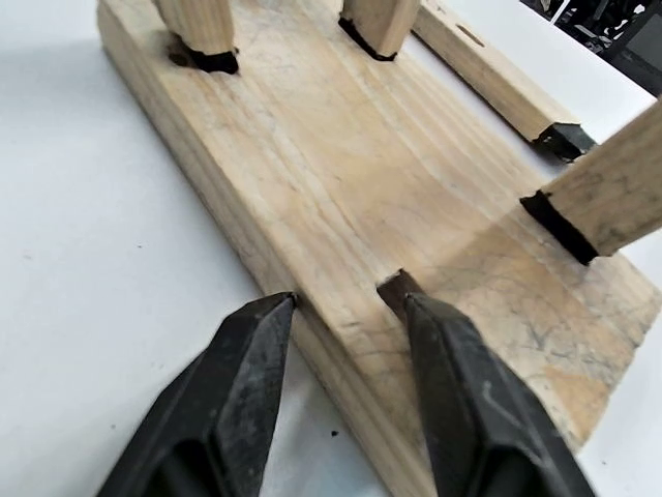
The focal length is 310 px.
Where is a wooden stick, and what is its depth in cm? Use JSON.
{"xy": [541, 119], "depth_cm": 23.8}
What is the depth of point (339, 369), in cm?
9.3
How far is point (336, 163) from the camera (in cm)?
12.9
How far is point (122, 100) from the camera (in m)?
0.15
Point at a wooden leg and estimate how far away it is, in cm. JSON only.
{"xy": [587, 220], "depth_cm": 15.1}
